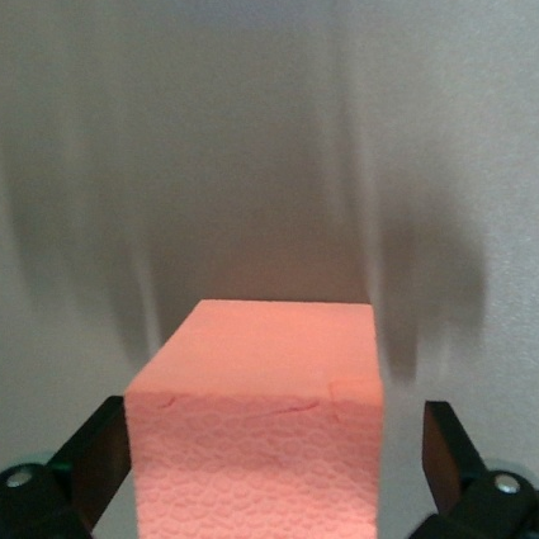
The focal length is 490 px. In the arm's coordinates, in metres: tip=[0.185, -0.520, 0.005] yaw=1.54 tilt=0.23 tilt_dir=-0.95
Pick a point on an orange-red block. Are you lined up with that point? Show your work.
Orange-red block: at (263, 420)
Where the gripper would land: (288, 404)
Error right in the image ~ 0.009 m, after correcting for the viewing angle (in raw pixels, the point is left of the landing spot)
Error up in the image ~ 0.033 m, after correcting for the viewing angle (in raw pixels, the point is below the landing spot)
Image right, in the arm's axes = (cos(yaw), sin(yaw)) = (cos(1.54), sin(1.54)) = (0.031, 1.000)
Image up, in the arm's axes = (-sin(yaw), cos(yaw)) = (-1.000, 0.031)
Move = error right * image right + error up * image up = 0.009 * (0.031, 1.000) + 0.033 * (-1.000, 0.031) = (-0.033, 0.010) m
Target = tip + move = (0.185, -0.520) + (-0.033, 0.010) = (0.152, -0.510) m
Length of the move = sqrt((-0.033)**2 + 0.010**2) = 0.034 m
Lined up (within 0.02 m)? 0.034 >= 0.02, so no
